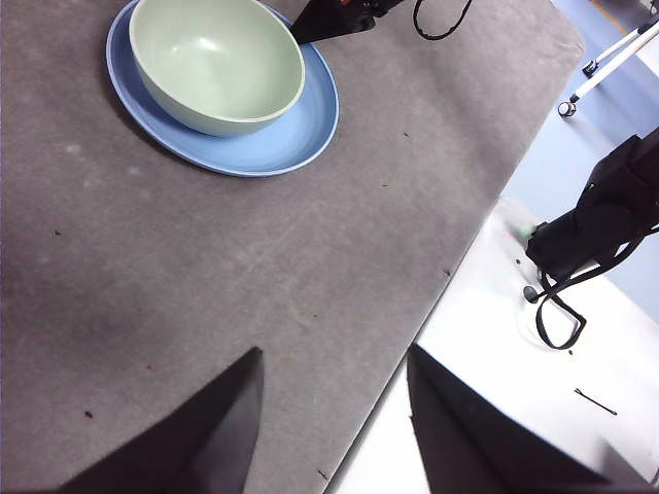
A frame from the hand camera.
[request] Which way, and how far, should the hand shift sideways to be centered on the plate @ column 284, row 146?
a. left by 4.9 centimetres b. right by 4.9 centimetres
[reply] a
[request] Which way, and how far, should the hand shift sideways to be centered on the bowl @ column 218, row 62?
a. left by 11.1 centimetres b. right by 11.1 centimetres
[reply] a
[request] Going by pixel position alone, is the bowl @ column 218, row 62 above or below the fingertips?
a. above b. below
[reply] a
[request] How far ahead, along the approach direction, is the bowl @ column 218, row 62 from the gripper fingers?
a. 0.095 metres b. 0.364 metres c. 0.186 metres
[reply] b
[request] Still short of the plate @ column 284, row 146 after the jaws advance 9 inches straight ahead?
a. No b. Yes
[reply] b
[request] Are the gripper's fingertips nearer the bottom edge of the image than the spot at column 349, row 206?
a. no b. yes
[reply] b
